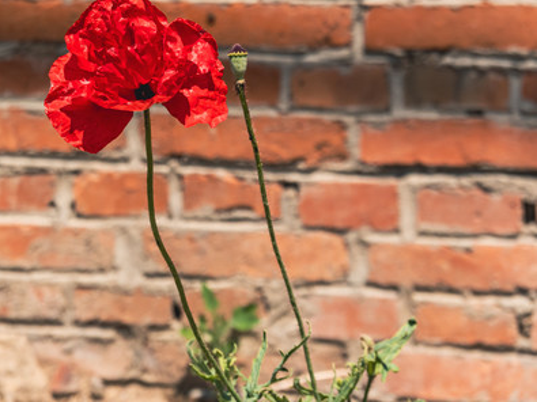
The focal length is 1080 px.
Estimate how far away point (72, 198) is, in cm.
132.7
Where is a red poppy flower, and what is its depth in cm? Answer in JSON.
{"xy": [132, 72], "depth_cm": 90.2}
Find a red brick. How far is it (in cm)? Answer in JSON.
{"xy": [250, 256], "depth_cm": 131.2}
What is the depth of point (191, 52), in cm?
92.8
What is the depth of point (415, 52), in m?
1.245
